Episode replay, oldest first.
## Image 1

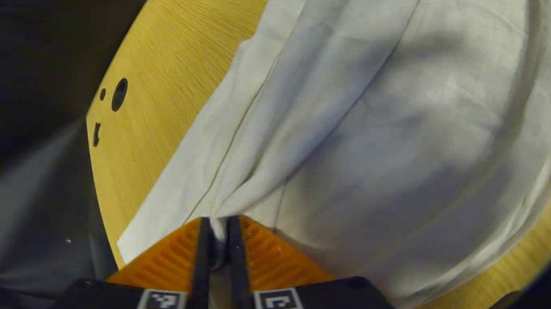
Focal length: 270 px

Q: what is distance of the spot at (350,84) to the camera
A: About 12.0 centimeters
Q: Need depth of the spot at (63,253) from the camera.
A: About 41.2 centimeters
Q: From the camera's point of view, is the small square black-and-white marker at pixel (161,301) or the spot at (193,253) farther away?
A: The spot at (193,253)
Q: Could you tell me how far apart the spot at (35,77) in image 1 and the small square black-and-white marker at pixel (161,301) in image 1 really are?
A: About 45.7 centimeters
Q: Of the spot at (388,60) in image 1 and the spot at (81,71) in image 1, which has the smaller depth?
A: The spot at (388,60) in image 1
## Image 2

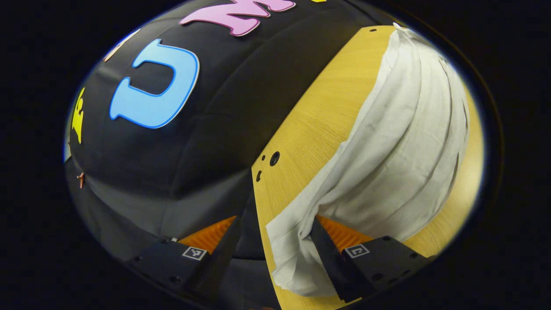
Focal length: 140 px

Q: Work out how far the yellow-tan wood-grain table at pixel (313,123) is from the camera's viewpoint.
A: About 37.5 centimeters
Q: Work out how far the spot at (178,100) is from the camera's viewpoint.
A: About 30.3 centimeters
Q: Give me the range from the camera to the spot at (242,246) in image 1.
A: About 10.9 centimeters
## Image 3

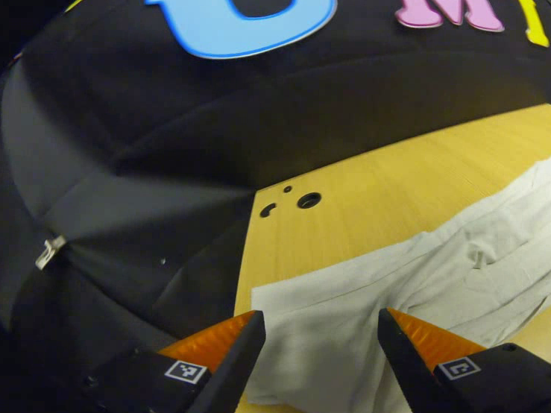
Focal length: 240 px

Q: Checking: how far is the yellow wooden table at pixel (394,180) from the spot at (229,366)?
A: About 46.3 centimeters
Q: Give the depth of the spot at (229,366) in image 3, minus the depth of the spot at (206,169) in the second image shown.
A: -41.2 centimeters
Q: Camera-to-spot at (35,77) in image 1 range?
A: About 27.4 centimeters
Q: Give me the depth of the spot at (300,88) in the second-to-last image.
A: About 46.8 centimeters
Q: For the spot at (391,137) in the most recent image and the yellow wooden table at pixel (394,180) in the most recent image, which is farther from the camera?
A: The spot at (391,137) in the most recent image
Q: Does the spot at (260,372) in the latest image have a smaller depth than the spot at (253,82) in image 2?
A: Yes
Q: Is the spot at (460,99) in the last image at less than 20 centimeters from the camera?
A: No
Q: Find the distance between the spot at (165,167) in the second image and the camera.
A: About 39.9 centimeters
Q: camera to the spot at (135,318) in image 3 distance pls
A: About 45.0 centimeters
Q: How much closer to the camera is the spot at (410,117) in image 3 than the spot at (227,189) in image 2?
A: 11.1 centimeters
